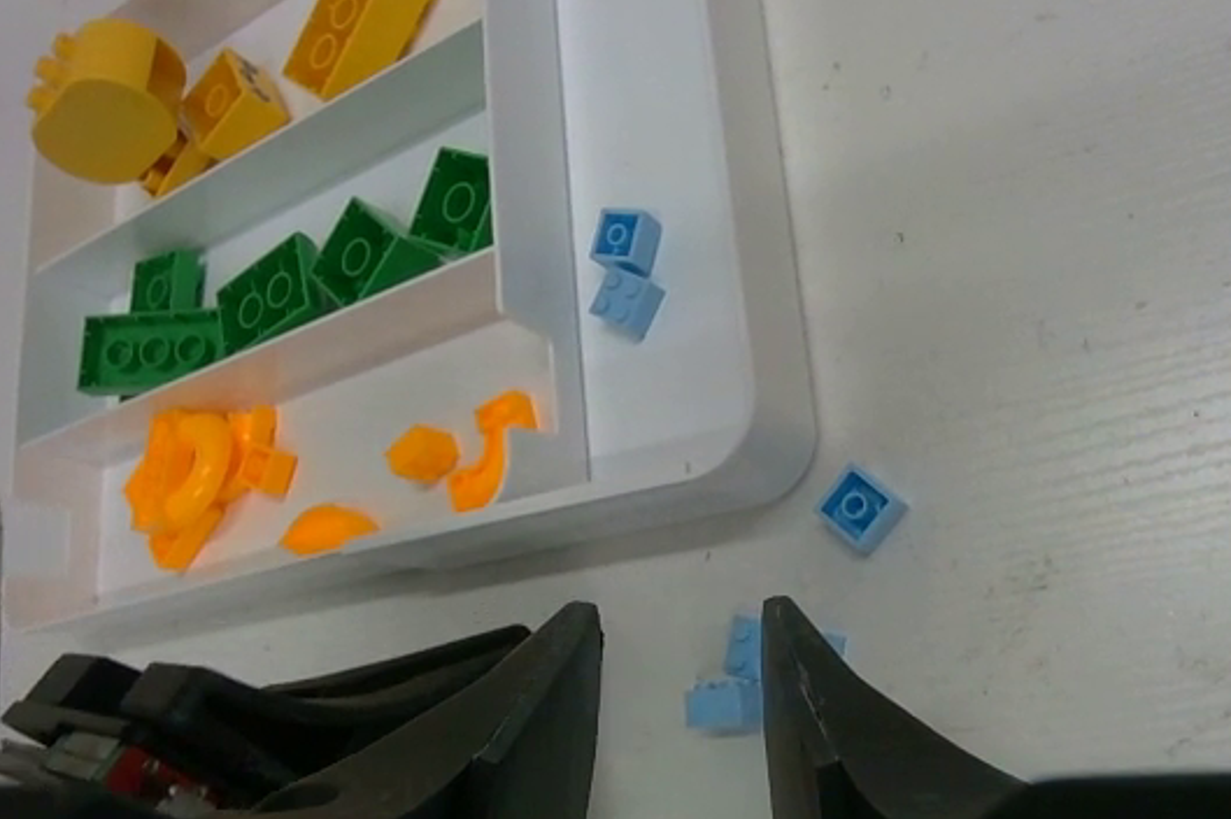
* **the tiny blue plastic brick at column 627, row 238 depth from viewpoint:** 271 mm
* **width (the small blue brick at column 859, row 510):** 18 mm
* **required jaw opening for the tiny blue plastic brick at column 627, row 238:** 20 mm
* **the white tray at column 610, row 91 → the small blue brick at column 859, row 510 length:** 164 mm
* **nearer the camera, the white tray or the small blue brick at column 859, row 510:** the small blue brick
